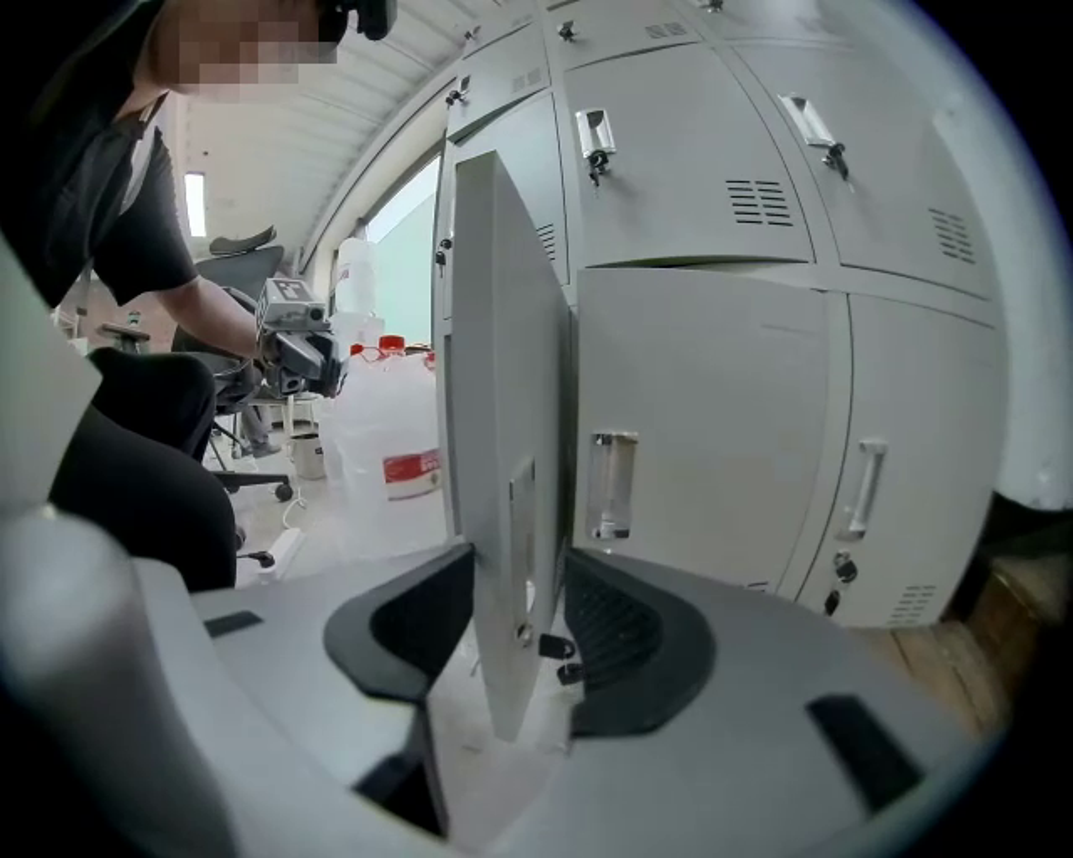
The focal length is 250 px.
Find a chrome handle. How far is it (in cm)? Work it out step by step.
Position in the image: (612, 451)
Edges: (589, 484), (631, 487)
Apparent span = √((631 − 589)² + (487 − 484)²) = 42 px
Real span ≈ 3.9 cm
Depth = focal length × real span ÷ apparent span = 250 × 3.9 ÷ 42 = 23.2 cm
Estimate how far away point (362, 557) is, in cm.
50.6
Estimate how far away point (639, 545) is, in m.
0.224
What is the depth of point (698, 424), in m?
0.194
